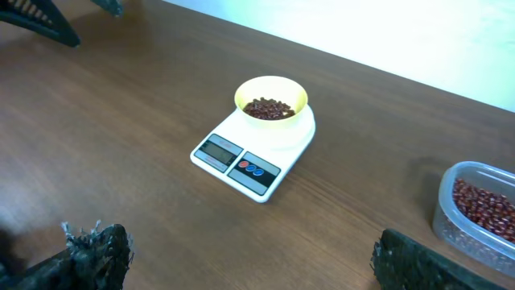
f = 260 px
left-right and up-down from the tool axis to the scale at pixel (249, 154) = left by 11 mm and down by 123 mm
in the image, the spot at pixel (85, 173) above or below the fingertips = above
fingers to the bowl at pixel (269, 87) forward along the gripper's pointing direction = 411 mm
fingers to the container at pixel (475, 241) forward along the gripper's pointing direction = 166 mm
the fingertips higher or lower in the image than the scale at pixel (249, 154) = lower
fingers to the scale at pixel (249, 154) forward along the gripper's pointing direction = 316 mm
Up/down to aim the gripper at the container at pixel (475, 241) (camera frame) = down
